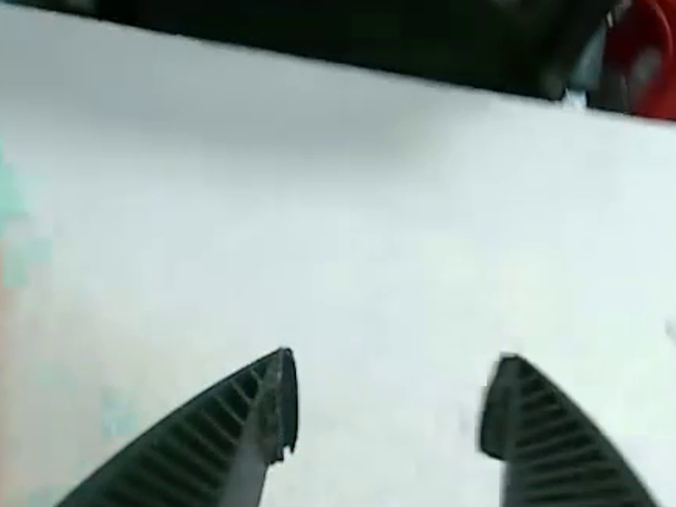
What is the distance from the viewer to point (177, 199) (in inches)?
16.28

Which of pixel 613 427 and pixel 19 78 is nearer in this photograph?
pixel 613 427

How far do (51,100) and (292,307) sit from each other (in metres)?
0.217

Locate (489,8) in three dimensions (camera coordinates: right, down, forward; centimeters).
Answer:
(10.8, -17.5, 50.4)

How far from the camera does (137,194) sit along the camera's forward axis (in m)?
0.414

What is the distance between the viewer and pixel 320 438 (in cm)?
33.5

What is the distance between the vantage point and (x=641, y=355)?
37.3 centimetres

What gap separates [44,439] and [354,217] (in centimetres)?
20.2

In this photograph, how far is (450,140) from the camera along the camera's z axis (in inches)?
17.95

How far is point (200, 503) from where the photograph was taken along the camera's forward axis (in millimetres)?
92

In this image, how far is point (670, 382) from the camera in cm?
36.5

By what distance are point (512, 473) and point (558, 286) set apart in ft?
1.031

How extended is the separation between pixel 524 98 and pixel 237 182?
0.933 ft

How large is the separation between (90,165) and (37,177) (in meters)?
0.030

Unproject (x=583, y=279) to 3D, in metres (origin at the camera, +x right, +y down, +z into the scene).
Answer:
(0.140, 0.015, 0.399)

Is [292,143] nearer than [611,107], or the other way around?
[292,143]

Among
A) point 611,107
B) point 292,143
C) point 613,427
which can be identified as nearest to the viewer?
point 613,427

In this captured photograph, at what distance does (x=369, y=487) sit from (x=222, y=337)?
10.7 centimetres

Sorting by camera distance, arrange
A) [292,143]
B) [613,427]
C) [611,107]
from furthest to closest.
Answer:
[611,107] → [292,143] → [613,427]

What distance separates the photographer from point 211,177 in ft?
1.394

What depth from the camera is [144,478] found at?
9.6 centimetres

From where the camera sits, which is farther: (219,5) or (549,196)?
(219,5)

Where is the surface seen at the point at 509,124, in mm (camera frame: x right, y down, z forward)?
(114, -86, 468)
